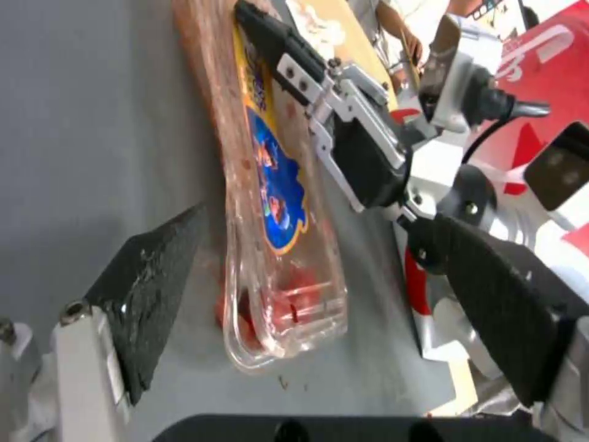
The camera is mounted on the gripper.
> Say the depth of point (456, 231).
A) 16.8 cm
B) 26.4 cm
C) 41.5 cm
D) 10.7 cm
D
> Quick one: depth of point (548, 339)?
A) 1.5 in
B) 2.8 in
B
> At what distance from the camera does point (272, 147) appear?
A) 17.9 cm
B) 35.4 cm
A
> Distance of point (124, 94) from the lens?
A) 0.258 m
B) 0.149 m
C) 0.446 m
B
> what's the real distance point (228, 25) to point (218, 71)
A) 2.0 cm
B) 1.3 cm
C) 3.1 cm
C
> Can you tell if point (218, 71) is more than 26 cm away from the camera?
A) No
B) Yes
A
